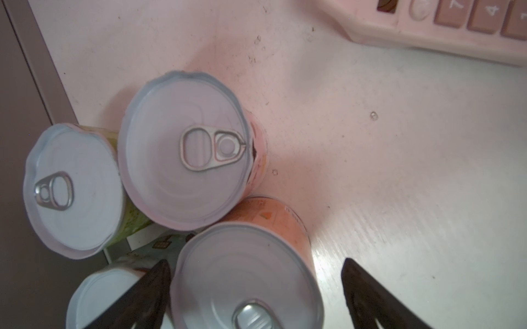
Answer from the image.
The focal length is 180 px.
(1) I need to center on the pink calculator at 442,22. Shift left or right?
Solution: right
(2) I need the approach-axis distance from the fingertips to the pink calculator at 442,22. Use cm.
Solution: 5.9 cm
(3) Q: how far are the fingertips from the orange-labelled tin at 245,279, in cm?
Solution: 0.7 cm
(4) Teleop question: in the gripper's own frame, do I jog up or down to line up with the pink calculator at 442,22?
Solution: up
